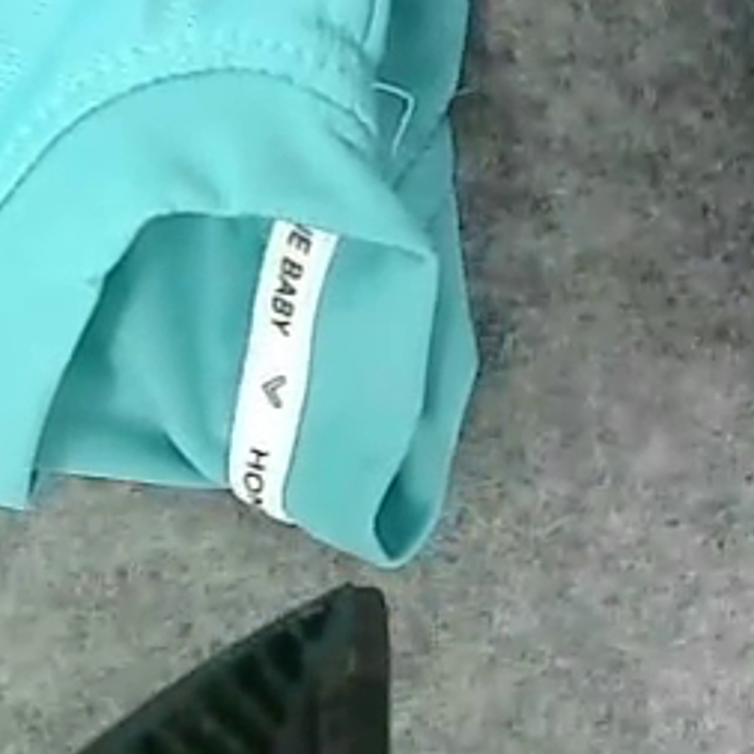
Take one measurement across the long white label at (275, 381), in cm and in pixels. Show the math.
Physical span: about 4.2 cm
Edge pixels: (253, 506), (304, 227)
Apparent span = sqrt((304 - 253)^2 + (506 - 227)^2) = 284 px
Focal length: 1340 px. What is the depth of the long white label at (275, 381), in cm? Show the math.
Distance from the camera = focal length * physical span / apparent span = 1340 * 4.2 / 284 = 19.8 cm
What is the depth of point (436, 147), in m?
0.211
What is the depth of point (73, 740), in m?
0.227
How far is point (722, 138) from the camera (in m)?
0.220
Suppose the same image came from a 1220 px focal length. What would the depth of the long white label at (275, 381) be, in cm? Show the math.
Distance from the camera = focal length * physical span / apparent span = 1220 * 4.2 / 284 = 18.0 cm
